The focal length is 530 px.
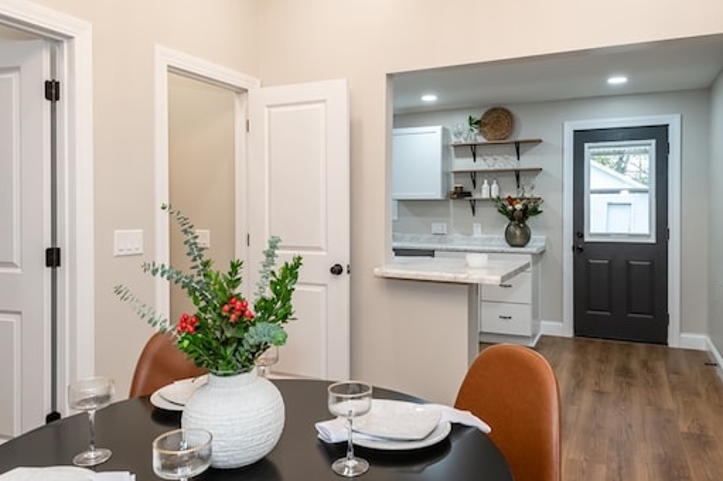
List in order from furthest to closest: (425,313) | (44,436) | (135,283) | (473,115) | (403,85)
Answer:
(473,115), (403,85), (425,313), (135,283), (44,436)

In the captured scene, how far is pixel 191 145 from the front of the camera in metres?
3.52

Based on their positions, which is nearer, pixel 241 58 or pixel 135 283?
pixel 135 283

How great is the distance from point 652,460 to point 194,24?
11.0 feet

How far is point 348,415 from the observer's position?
111cm

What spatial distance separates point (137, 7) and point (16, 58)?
59cm

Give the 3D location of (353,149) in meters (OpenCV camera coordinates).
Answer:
(-0.05, -0.55, 3.15)

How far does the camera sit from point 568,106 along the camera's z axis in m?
5.41

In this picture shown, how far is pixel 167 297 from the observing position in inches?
107

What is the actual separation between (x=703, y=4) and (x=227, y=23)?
98.2 inches

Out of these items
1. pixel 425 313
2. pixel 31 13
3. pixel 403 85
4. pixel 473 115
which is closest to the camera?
pixel 31 13

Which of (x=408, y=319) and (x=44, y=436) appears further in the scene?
(x=408, y=319)

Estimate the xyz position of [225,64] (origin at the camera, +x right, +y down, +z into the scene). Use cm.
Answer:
(-81, -105, 311)

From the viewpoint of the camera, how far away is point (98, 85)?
235cm

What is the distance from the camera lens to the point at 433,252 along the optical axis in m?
5.36

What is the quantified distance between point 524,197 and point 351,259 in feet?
10.0

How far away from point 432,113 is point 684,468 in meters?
4.30

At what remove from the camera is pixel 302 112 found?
3063mm

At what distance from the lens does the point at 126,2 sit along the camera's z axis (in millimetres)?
2469

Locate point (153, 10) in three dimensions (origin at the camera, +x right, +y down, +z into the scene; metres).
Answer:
(-1.05, -1.16, 2.62)

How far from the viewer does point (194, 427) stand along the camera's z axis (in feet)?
3.56

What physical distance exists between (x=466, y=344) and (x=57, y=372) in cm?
198
